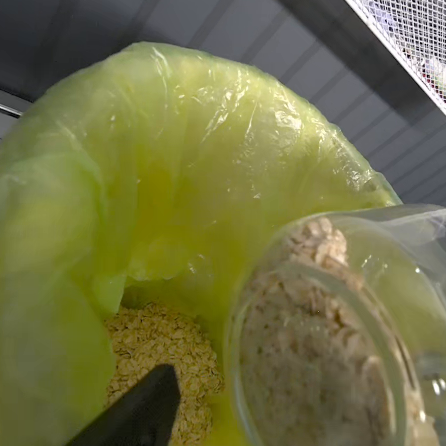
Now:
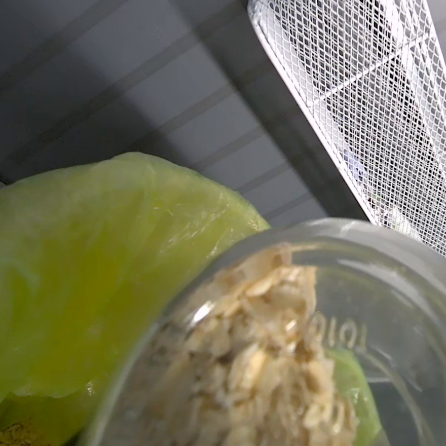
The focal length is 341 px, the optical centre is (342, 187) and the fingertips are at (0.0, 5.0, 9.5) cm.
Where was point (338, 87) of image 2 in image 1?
out of view
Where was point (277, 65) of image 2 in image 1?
out of view
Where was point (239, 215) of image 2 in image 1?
[264, 90]
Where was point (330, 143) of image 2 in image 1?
out of view
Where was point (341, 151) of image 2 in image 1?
[367, 4]
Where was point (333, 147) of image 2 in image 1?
[359, 2]
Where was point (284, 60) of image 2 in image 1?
out of view
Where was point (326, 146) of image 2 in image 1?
[353, 5]
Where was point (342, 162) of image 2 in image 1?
[370, 16]
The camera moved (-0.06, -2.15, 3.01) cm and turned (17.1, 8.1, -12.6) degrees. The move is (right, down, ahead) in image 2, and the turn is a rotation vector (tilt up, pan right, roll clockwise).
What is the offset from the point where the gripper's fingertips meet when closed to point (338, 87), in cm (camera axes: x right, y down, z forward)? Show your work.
Match in image 1: out of view, so can't triangulate
Depth ≈ 24.3 cm
Right of the camera ≈ -0.2 cm
Down from the camera ≈ -6.7 cm
From the fingertips = (right, down, depth) - fingertips = (-0.2, -6.7, 24.3) - (0.0, 5.0, 9.5) = (-0.2, -11.7, 14.8) cm
Between the fingers? no
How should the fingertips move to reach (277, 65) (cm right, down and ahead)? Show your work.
Match in image 1: out of view, so can't triangulate
Depth ≈ 22.8 cm
Right of the camera ≈ -4.3 cm
Down from the camera ≈ -7.7 cm
From the fingertips = (right, down, depth) - fingertips = (-4.3, -7.7, 22.8) - (0.0, 5.0, 9.5) = (-4.3, -12.7, 13.3) cm
Between the fingers? no
